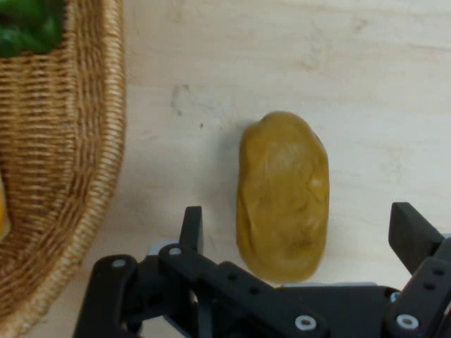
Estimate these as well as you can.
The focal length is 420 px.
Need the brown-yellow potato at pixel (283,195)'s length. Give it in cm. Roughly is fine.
9 centimetres.
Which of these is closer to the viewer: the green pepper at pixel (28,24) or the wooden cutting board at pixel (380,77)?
The green pepper.
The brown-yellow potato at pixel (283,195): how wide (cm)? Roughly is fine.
5 centimetres.
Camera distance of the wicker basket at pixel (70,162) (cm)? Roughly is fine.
26 centimetres.
